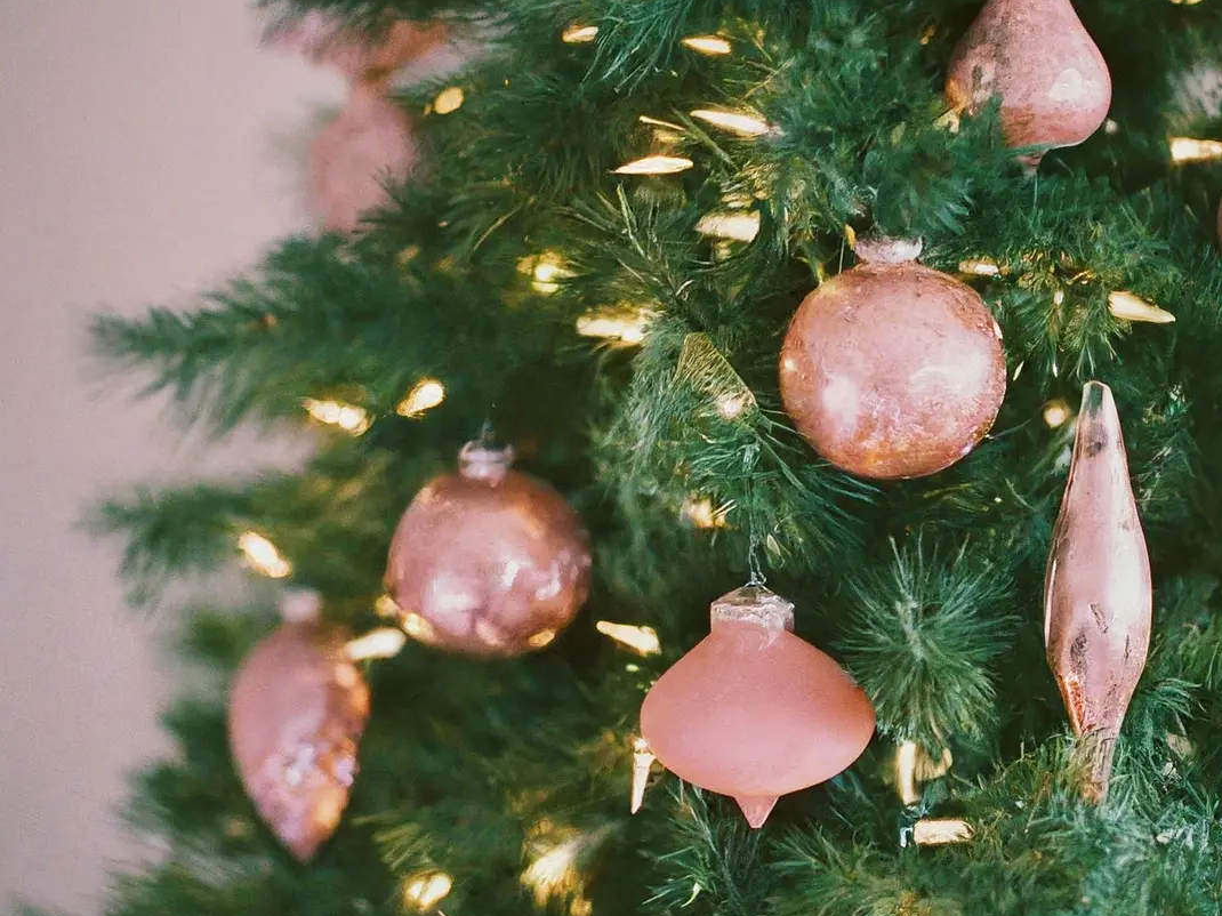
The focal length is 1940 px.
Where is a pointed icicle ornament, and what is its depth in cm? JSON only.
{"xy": [1098, 588], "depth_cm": 59.9}
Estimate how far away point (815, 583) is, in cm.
69.1
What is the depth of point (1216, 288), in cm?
64.9
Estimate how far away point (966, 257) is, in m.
0.63
